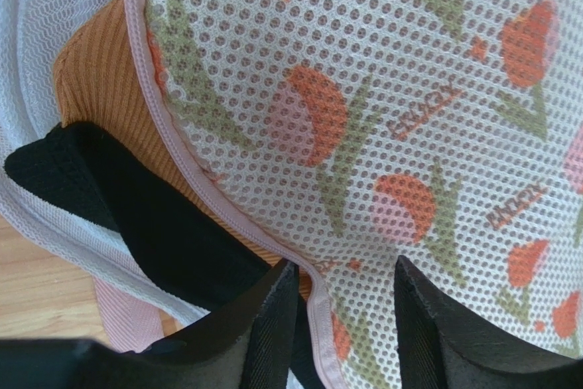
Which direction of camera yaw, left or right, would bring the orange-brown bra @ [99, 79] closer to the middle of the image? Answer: left
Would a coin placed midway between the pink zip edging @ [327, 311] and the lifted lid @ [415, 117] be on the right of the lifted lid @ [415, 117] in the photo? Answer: no
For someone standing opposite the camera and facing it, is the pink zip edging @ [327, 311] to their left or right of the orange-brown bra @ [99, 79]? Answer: left
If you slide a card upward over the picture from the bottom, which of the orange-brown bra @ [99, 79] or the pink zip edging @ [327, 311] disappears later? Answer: the orange-brown bra
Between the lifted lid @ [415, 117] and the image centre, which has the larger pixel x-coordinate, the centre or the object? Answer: the object
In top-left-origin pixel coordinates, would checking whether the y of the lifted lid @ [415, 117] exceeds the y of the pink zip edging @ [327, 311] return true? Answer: no
